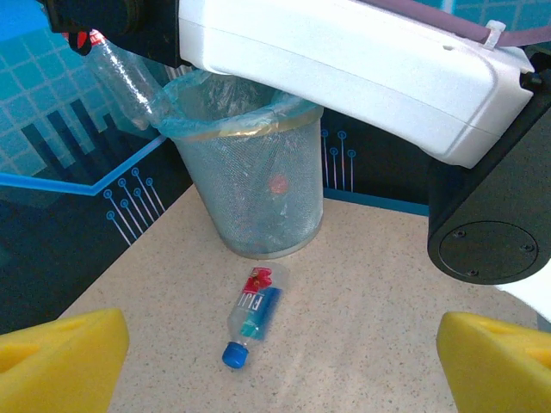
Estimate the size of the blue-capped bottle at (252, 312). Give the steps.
Physical span: about 16.0 cm
Edge pixels: (230, 367), (273, 263)
Apparent span = sqrt((273 - 230)^2 + (367 - 263)^2) = 113 px
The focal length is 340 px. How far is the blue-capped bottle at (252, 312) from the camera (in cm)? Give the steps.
Depth = focal length * physical span / apparent span = 340 * 16.0 / 113 = 48.1 cm
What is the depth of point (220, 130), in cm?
41.2
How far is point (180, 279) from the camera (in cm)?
60.8
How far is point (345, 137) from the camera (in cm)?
64.6
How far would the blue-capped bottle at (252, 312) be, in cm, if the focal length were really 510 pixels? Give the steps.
Depth = focal length * physical span / apparent span = 510 * 16.0 / 113 = 72.2 cm
